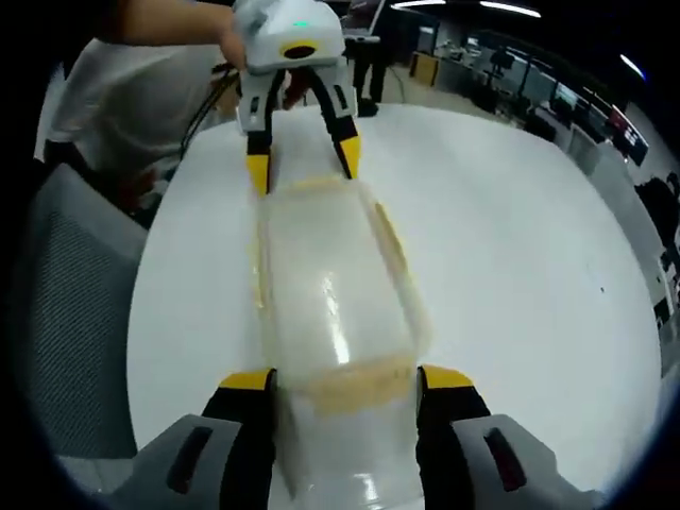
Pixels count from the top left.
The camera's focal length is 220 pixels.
Measured from the camera, is the spot at (520, 209) farther than the long side latch located at (400, 255)? Yes or no?
=> yes
For the spot at (373, 84) and the spot at (282, 424), whose distance to the camera is larger?
=> spot at (373, 84)
Give the depth of the spot at (361, 440) relative to the camera. Measure in centimetres. Number only.
=> 11.0
Please report the distance between the lens and the spot at (241, 260). Measure in centimetres. Number only.
=> 17.6
Please determine how far apart the long side latch located at (400, 255) and the spot at (444, 208) are. Measure in centimetres. Number only.
=> 8.8
Tell me the distance from the viewpoint to the spot at (444, 208). Measure in centimetres. Number only.
=> 21.8
What's the spatial distance between the spot at (520, 209) and the spot at (350, 192) (centimetres)? Number only.
=> 23.6
Distance of the spot at (350, 192) from the lens (centimetres)? Number only.
=> 22.3
